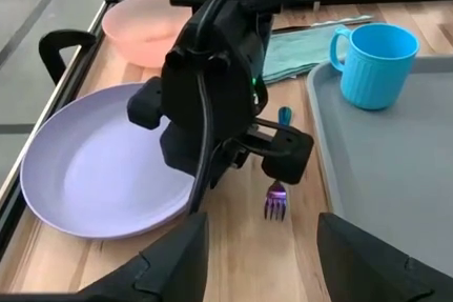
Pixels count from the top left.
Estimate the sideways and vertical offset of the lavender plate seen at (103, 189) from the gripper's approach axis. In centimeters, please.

17.7 cm left, 10.9 cm down

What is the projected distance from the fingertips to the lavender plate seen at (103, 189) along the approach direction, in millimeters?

289 mm

